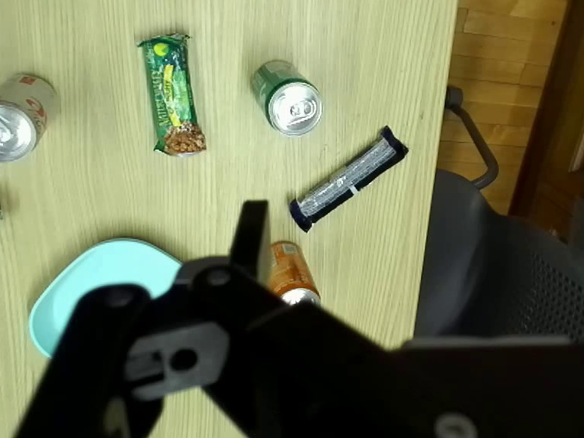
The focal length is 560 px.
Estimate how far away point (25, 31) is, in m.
0.551
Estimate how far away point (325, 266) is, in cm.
73.3
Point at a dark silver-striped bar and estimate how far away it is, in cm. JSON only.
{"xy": [350, 179], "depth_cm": 67.9}
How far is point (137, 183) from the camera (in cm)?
63.4
